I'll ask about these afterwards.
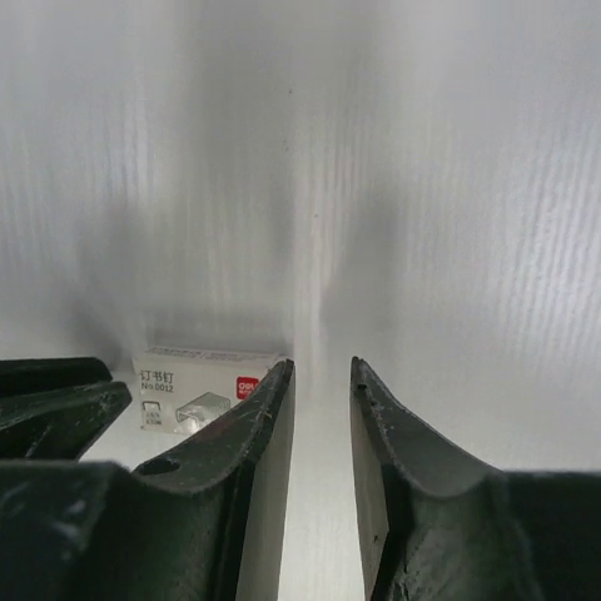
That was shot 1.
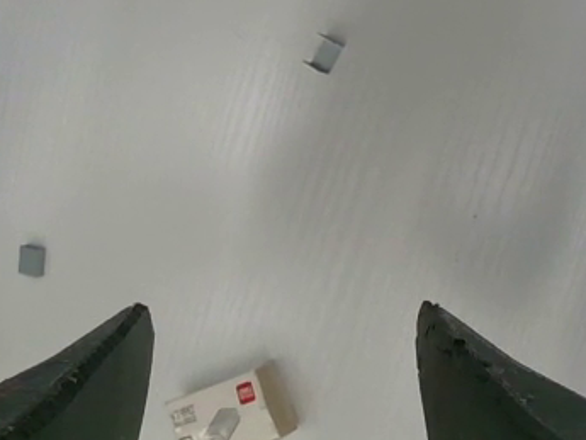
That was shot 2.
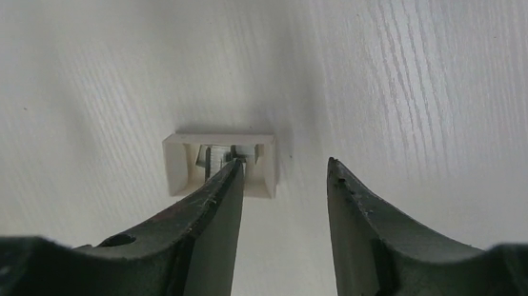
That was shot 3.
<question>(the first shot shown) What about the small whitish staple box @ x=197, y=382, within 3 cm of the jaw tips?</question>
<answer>No</answer>
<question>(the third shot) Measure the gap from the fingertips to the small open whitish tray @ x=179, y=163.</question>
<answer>Approximately 6.9 cm</answer>
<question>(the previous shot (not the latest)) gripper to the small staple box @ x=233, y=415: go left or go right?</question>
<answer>Left</answer>
